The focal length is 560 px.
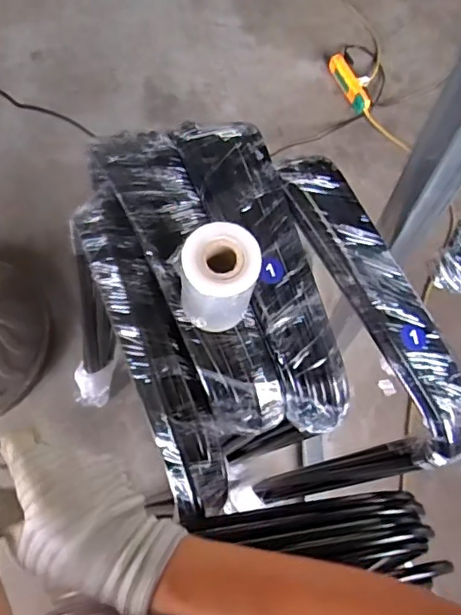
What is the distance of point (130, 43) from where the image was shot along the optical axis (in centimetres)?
159.6

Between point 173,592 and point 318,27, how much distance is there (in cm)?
164.6

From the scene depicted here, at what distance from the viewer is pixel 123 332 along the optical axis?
50.9 cm

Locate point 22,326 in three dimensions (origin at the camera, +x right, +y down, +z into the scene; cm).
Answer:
(-50.5, 4.5, 134.6)

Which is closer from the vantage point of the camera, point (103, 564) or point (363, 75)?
point (103, 564)

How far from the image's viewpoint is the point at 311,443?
4.152ft

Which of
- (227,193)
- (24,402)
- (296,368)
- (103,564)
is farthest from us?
(24,402)

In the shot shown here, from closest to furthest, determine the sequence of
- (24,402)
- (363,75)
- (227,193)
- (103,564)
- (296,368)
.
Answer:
(103,564) → (296,368) → (227,193) → (24,402) → (363,75)

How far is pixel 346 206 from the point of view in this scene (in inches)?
22.34

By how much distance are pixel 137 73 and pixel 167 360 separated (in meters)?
1.340

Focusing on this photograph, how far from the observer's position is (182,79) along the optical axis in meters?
1.593

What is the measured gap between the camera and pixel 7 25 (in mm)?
1611

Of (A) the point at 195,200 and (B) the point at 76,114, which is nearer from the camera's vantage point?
(A) the point at 195,200

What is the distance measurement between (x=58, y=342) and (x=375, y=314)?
1.012m

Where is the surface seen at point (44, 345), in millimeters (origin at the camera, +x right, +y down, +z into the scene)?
(-449, 90, 1346)

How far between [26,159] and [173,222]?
48.15 inches

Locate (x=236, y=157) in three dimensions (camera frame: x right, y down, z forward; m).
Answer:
(0.006, -0.152, 0.555)

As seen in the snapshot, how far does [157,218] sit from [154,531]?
0.289 meters

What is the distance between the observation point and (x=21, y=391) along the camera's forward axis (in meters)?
1.286

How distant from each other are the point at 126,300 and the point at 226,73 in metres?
1.302

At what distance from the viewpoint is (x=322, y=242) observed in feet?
1.780

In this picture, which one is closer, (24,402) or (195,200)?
(195,200)

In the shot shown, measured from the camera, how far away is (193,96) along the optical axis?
1577 millimetres
